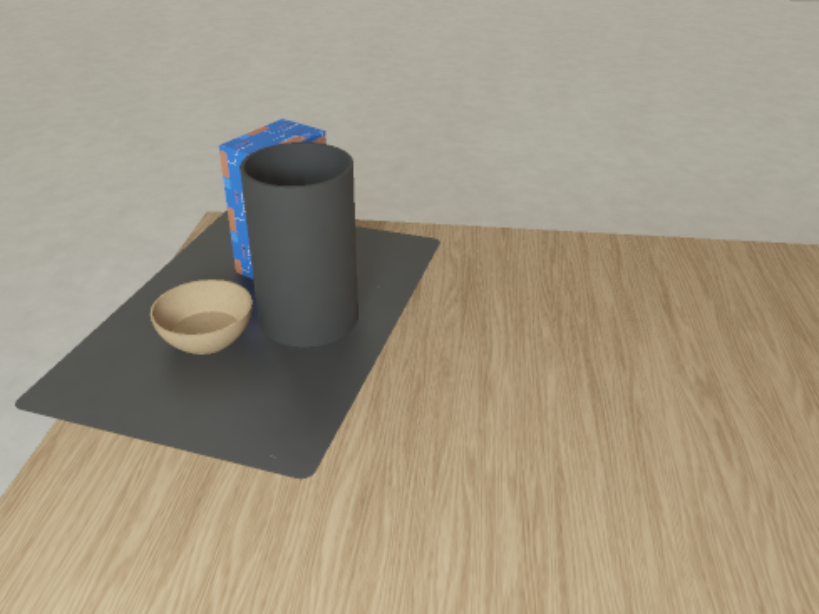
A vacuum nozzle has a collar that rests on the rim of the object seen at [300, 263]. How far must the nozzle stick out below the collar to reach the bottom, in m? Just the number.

0.17

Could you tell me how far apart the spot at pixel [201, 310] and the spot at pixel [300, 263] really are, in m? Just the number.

0.15

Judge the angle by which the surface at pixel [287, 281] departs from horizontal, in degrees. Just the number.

90

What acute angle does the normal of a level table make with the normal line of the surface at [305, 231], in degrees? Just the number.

90

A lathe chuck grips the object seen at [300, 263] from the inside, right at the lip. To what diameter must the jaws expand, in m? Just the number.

0.09

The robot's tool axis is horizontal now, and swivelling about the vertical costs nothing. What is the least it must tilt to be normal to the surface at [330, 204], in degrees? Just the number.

0

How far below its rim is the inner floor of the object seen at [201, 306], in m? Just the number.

0.03

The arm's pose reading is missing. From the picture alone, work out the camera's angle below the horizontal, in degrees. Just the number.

34

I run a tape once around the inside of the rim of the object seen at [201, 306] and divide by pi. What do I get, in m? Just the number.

0.09

